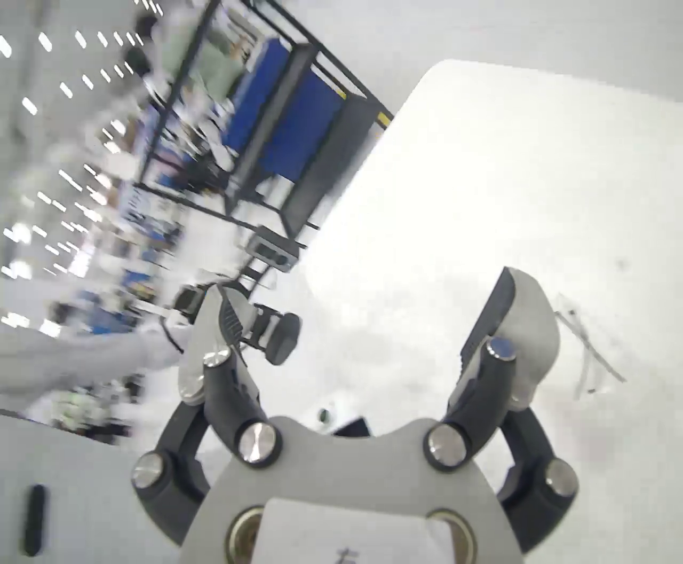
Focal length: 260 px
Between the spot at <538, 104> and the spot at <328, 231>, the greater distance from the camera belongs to the spot at <328, 231>.
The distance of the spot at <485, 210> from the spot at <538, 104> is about 0.169 m.
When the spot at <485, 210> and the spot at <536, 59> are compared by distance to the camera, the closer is the spot at <485, 210>.
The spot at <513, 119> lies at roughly 0.372 m from the camera.
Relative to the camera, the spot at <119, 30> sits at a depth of 3.846 m.
